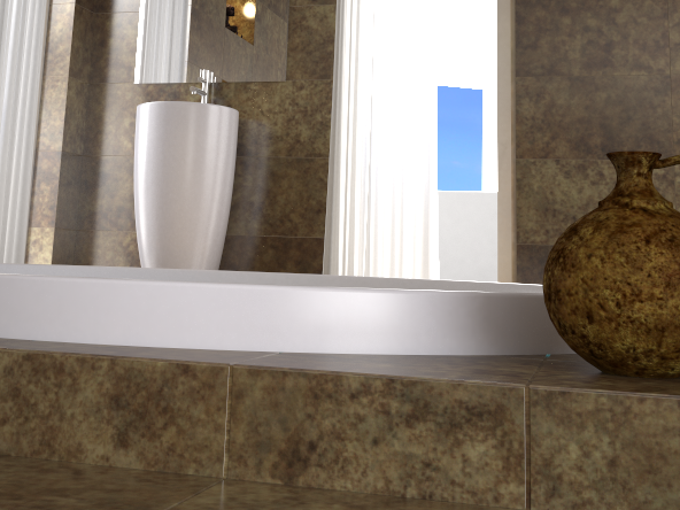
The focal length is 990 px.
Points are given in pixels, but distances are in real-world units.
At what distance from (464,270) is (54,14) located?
341 centimetres

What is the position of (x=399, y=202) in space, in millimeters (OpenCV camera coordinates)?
(256, -231, 4365)

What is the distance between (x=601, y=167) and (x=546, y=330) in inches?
111

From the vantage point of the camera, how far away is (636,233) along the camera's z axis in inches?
47.0

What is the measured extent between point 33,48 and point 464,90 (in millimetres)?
16836

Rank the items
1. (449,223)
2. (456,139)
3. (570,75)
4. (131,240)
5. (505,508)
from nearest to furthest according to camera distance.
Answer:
(505,508) → (570,75) → (131,240) → (449,223) → (456,139)

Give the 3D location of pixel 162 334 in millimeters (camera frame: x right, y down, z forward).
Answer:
(-237, 103, 1366)

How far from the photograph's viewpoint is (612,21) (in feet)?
13.7

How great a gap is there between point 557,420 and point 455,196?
5.89 meters

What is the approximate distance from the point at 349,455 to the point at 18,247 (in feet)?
11.0

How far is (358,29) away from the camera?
442 centimetres

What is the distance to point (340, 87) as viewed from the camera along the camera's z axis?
4429mm

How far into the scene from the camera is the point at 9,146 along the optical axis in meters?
4.11

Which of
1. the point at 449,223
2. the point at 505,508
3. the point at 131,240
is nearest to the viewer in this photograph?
the point at 505,508

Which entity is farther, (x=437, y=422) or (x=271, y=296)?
(x=271, y=296)

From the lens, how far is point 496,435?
111cm

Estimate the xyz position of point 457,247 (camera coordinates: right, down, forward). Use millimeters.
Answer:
(800, -64, 6923)

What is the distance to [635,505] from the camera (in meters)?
1.08

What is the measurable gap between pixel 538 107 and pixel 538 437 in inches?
131

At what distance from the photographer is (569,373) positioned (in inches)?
49.0

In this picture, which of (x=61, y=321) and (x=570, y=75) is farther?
(x=570, y=75)

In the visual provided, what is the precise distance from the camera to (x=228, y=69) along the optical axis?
4608 millimetres

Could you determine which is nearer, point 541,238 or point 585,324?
point 585,324
